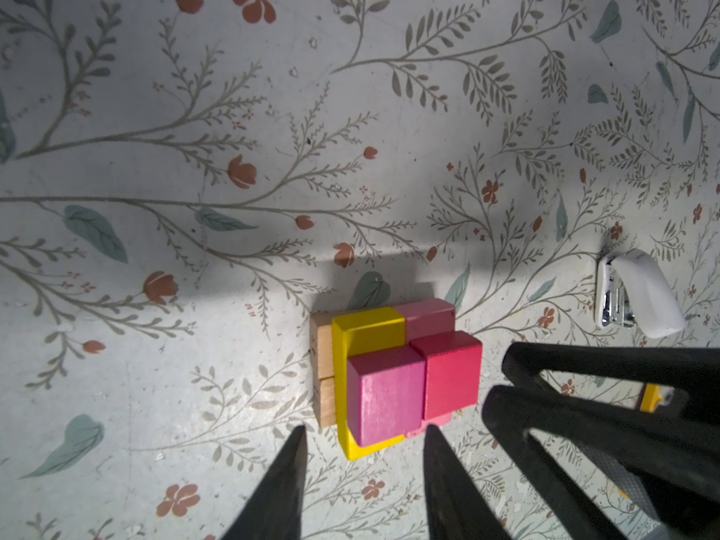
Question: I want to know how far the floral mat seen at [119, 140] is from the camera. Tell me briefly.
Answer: From the viewpoint of this photo, the floral mat seen at [119, 140] is 108 millimetres away.

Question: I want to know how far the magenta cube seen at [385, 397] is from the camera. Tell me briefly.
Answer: From the viewpoint of this photo, the magenta cube seen at [385, 397] is 120 millimetres away.

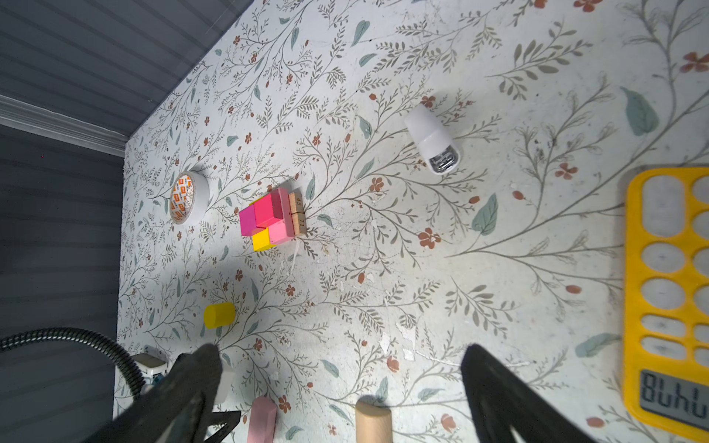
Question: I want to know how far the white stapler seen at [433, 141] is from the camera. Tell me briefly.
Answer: From the viewpoint of this photo, the white stapler seen at [433, 141] is 193 millimetres away.

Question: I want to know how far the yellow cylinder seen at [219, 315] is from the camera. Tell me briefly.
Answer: From the viewpoint of this photo, the yellow cylinder seen at [219, 315] is 344 millimetres away.

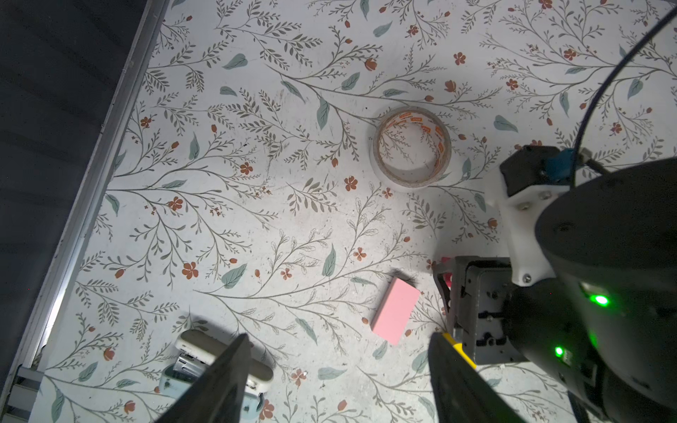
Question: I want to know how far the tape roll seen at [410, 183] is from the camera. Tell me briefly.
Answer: From the viewpoint of this photo, the tape roll seen at [410, 183] is 264 millimetres away.

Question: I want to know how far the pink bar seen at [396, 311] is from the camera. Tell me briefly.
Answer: From the viewpoint of this photo, the pink bar seen at [396, 311] is 256 millimetres away.

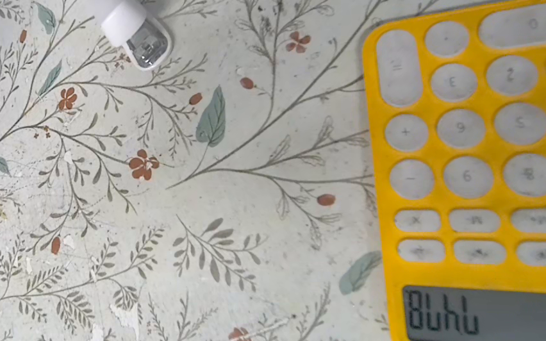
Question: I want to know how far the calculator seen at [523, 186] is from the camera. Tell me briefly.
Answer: From the viewpoint of this photo, the calculator seen at [523, 186] is 212 millimetres away.

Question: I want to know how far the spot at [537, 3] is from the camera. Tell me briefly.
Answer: From the viewpoint of this photo, the spot at [537, 3] is 223 millimetres away.

